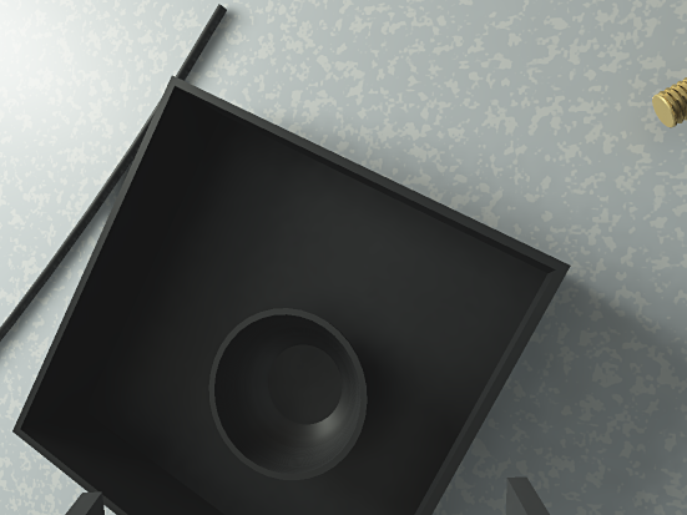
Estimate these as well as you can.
Which would the camera see as farther away: the point at 449,509 or the point at 150,454? Tell me briefly.
The point at 150,454, by depth.
Depth to the tray near 237,256, please. Tell me briefly.
Close to 11.7 in.
Estimate the distance from the camera to the point at 203,142. Tell me briefly.
Depth: 11.9 in.
how far away is the bowl near 288,394 from the camera in this shot
Tell me briefly.
Roughly 11.0 in from the viewpoint.
Please tell me the depth of the point at 317,333 as seen from the camera. Tell me briefly.
Close to 10.7 in.
Is the point at 379,154 more than 6 in from where the picture was taken? Reply YES or NO.
YES
Depth estimate for the point at 263,222, please. Answer in a sentence.
The depth is 11.6 in.
In this photo, does the point at 166,135 lie less than 5 in from the point the shot was taken from? Reply YES or NO.
NO
